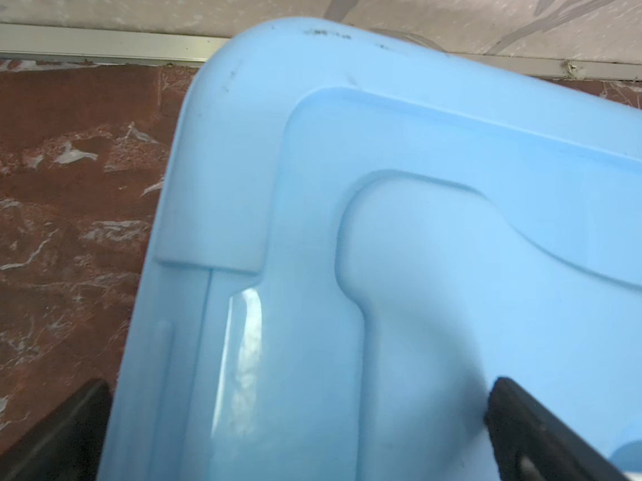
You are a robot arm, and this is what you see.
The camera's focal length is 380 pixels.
[request] Tell me whether the blue lid at (428,225) is left or right of the end effector.
A. left
B. right
[reply] B.
[request] Should the arm shift up or down, in the image from its camera, to be aimed at the blue lid at (428,225)?
A. up
B. down
[reply] A.
[request] From the tips of the fingers, how far forward along the approach axis is the blue lid at (428,225)? Round it.
[reply] 3cm
